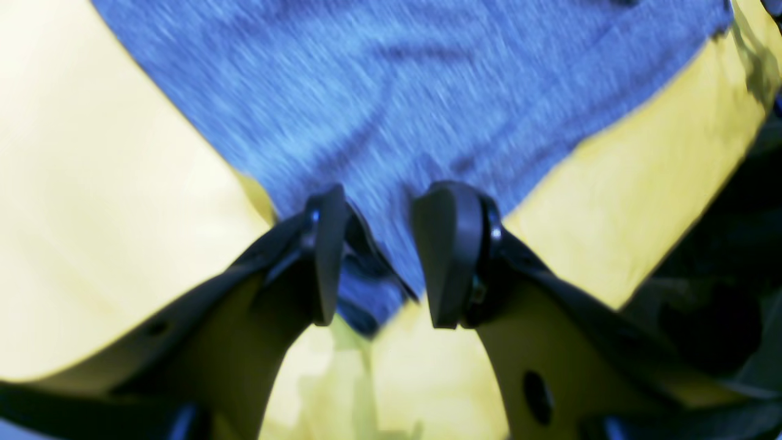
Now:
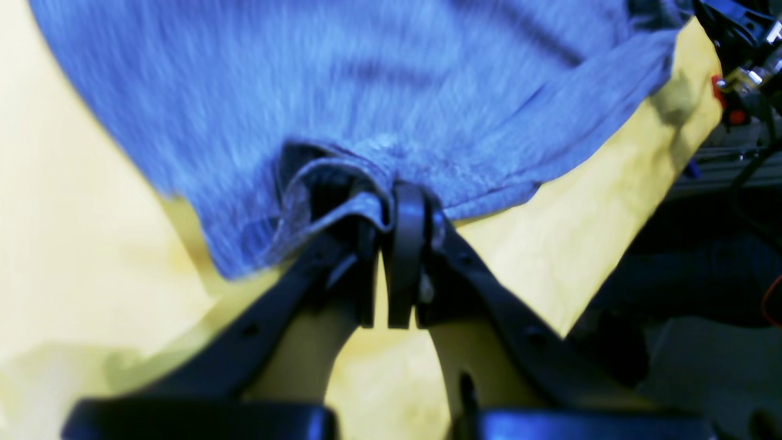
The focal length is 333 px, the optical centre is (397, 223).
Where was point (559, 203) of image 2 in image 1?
[618, 149]
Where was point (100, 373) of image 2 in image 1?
hidden
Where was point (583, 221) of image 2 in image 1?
[651, 167]
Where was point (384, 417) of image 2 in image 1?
[433, 363]
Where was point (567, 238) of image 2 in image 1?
[631, 187]
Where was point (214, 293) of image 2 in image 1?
hidden
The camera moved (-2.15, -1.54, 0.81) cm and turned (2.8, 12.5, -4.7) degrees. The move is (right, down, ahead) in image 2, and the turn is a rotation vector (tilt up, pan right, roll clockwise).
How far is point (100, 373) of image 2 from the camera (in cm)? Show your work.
Same point in image 1: hidden, so can't triangulate
Estimated depth: about 11.8 cm
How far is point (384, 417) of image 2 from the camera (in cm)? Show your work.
Same point in image 1: (433, 363)
Lens distortion: small
Without the rotation = (433, 363) rotated by (-2.8, -12.5, 4.7) degrees = (347, 383)
Disparity in x = 347 - 384 = -37 px
Pixels from centre = 347 - 397 = -50 px
Depth = (focal length * move right - pixels from centre * move ahead) / disparity = (333 * (-2.15) - (-50) * 0.81) / (-37) = (-715.95 - (-40.5)) / (-37) = -675.45 / (-37) = 18.3 cm
